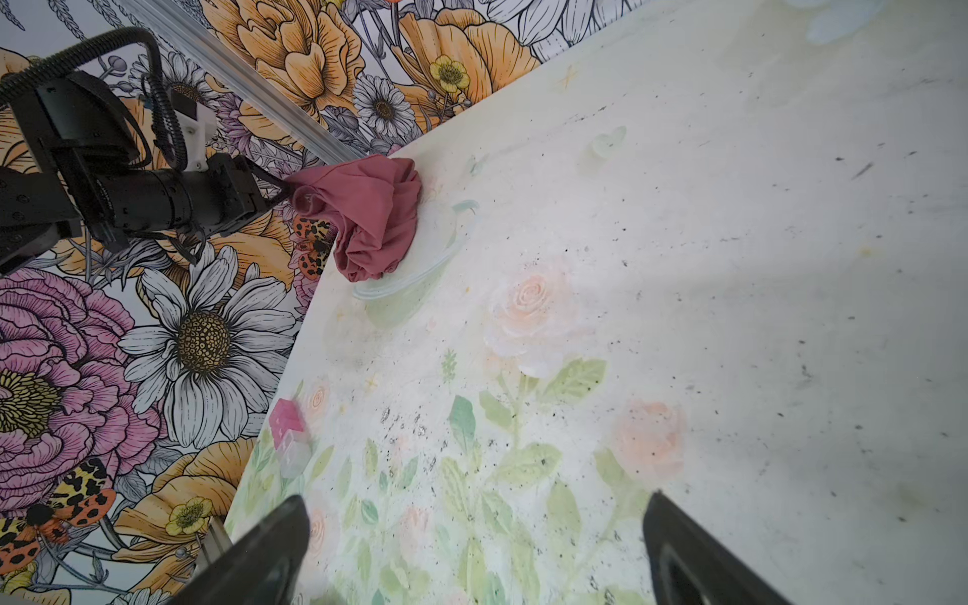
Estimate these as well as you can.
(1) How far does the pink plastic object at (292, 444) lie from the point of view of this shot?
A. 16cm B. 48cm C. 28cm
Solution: B
